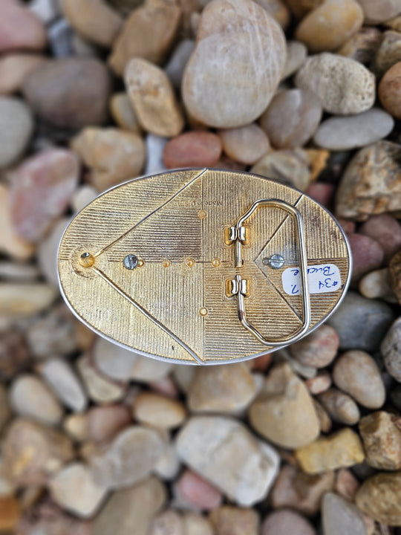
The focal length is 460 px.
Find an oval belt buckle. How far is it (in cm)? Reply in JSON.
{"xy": [203, 267], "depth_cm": 15.1}
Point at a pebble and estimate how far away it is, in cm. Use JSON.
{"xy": [229, 457], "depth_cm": 17.9}
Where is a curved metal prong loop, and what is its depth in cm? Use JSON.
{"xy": [302, 270], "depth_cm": 14.5}
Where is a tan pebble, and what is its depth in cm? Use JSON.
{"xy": [284, 410], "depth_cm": 16.7}
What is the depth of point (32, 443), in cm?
19.0
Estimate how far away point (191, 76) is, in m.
0.16
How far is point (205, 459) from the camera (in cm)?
18.2
